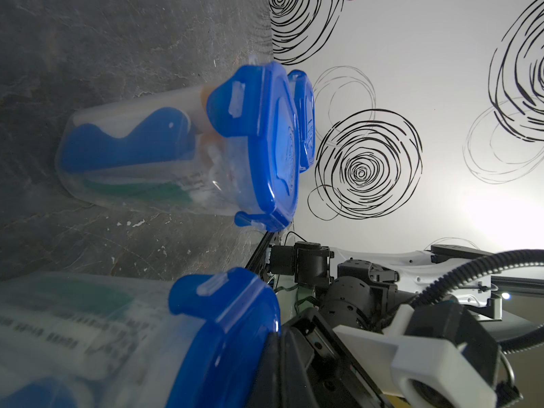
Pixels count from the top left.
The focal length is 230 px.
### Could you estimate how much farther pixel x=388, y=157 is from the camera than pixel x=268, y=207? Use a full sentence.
From the camera, pixel x=388, y=157 is more distant than pixel x=268, y=207 by 0.559 m.

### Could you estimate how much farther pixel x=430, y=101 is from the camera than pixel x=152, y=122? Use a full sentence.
From the camera, pixel x=430, y=101 is more distant than pixel x=152, y=122 by 0.469 m.

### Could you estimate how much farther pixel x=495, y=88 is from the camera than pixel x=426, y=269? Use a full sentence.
From the camera, pixel x=495, y=88 is more distant than pixel x=426, y=269 by 0.231 m.

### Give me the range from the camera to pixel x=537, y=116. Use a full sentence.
The depth of pixel x=537, y=116 is 0.548 m.

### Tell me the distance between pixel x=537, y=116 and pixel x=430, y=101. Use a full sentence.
Pixel x=537, y=116 and pixel x=430, y=101 sit about 0.245 m from each other.

